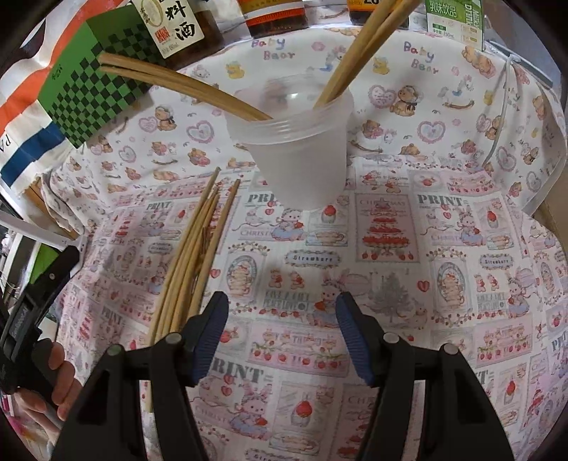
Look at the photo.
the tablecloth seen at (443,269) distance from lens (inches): 5
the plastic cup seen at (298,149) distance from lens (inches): 5
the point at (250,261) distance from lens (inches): 7
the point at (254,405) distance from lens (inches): 5
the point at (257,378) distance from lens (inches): 5
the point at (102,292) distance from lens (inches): 8
